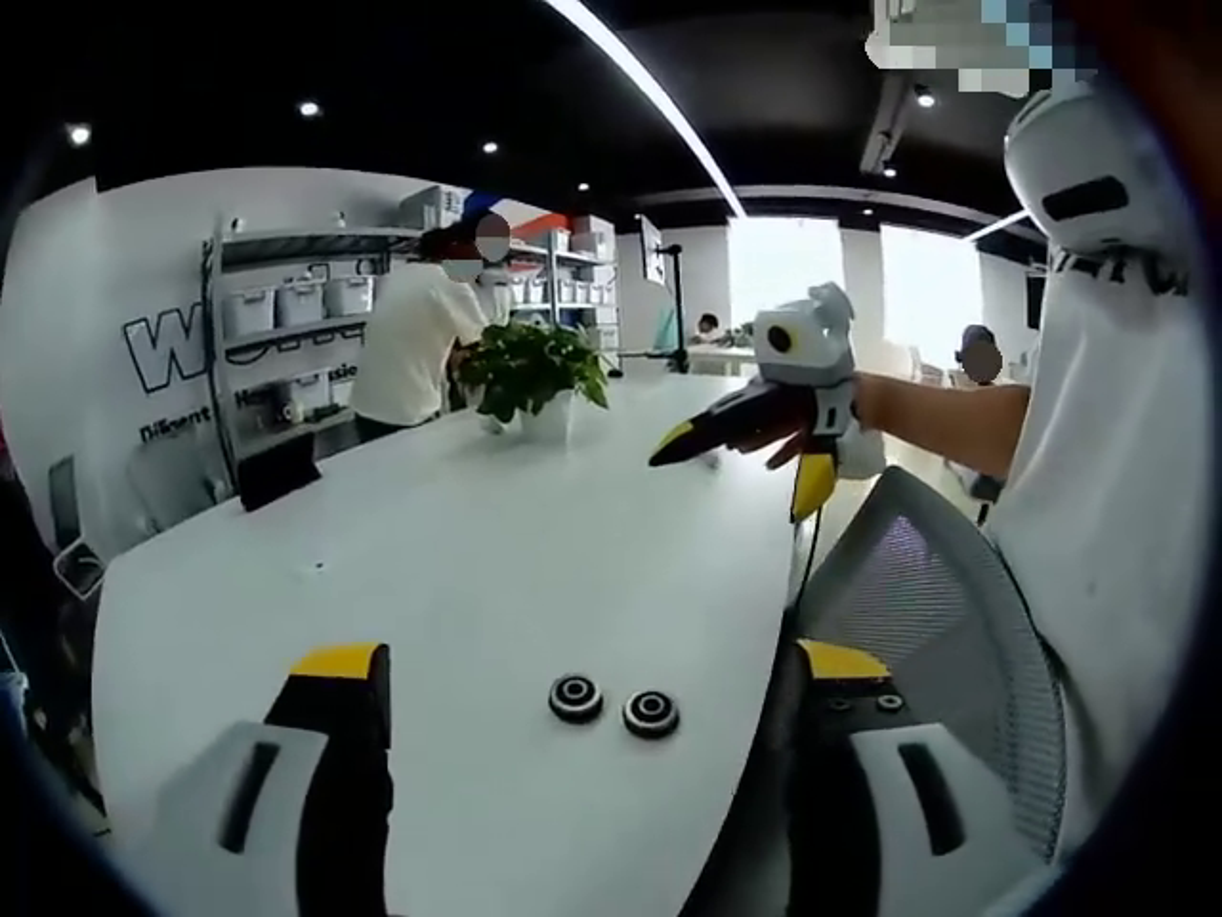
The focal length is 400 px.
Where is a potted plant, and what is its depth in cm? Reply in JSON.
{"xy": [527, 371], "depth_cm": 91.1}
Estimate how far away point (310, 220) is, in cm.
191.4
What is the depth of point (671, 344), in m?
2.300
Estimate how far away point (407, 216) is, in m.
2.382
